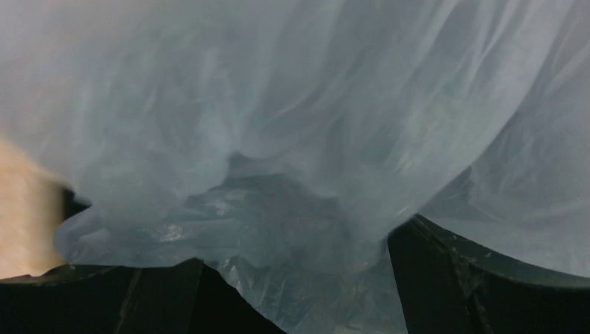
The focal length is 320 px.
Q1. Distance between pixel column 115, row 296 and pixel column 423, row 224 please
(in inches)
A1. 3.7 inches

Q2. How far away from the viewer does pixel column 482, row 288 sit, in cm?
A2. 7.0 centimeters

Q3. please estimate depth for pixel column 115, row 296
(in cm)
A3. 7.3 centimeters

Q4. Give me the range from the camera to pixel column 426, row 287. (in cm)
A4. 10.0 centimeters

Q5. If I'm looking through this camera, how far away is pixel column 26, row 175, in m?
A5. 0.356 meters

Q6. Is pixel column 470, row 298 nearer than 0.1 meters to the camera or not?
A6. yep

